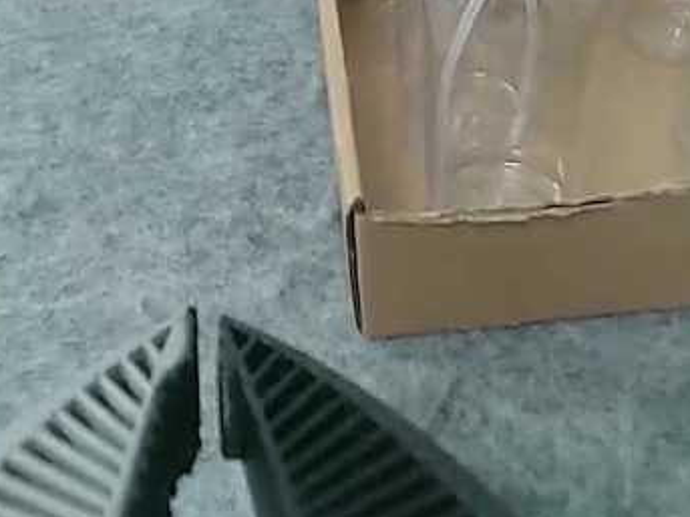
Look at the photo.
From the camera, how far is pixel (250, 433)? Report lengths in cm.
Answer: 11
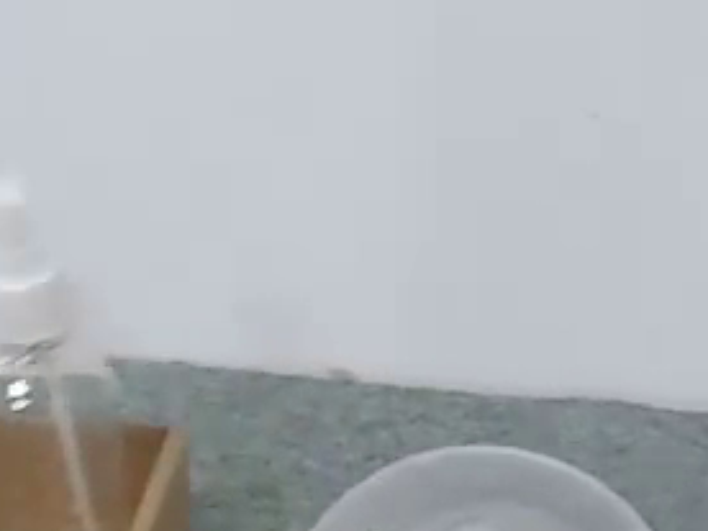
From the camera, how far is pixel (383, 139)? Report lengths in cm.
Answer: 50
